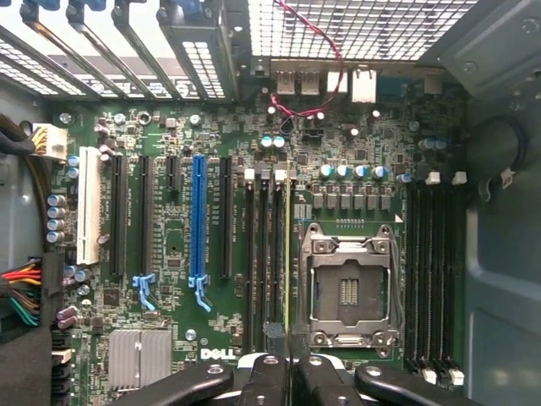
Does the camera see point [532, 304] at a greater distance than point [356, 250]?
(A) Yes
(B) No
Answer:
B
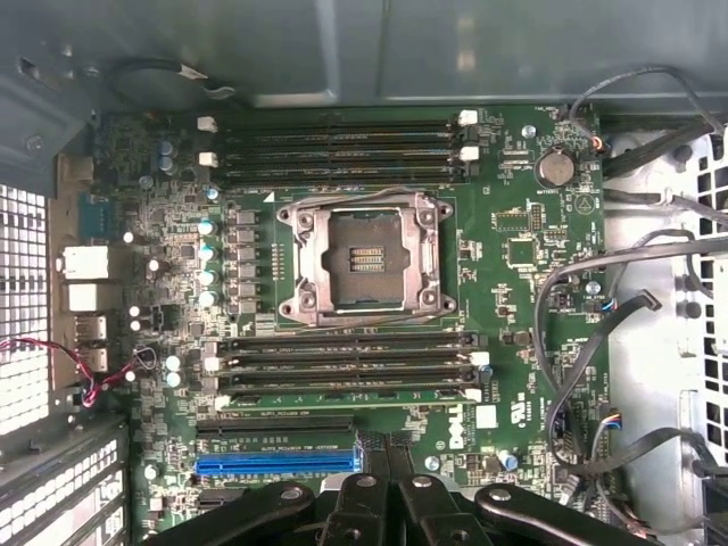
Does the camera see point [162, 435] at a greater distance than point [18, 367]?
(A) No
(B) Yes
Answer:
B
